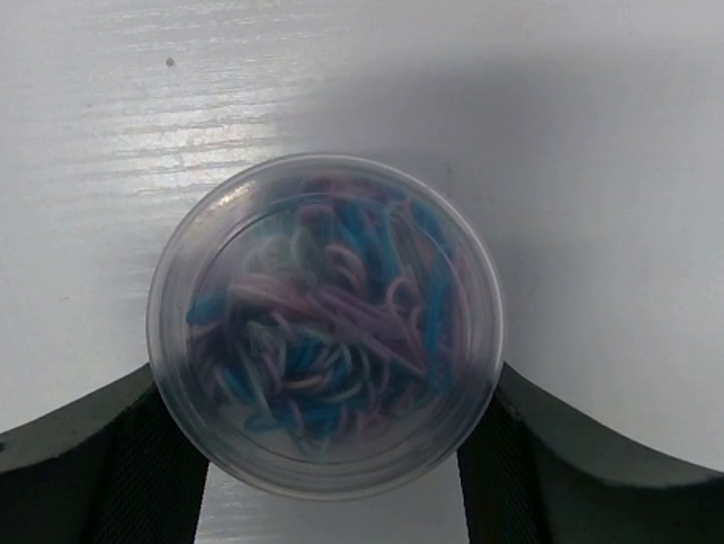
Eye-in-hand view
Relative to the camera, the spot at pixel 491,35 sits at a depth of 14.3 cm.
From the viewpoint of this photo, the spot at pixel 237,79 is 14.3 cm away.
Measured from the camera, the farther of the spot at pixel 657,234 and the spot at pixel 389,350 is the spot at pixel 657,234.
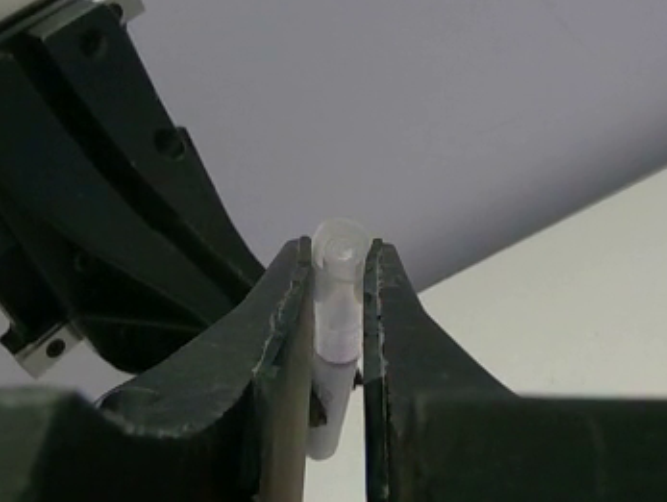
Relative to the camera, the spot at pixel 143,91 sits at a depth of 20.2 cm.
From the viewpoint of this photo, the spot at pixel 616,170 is 77.3 cm away.
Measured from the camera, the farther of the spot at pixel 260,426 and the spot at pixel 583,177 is the spot at pixel 583,177.
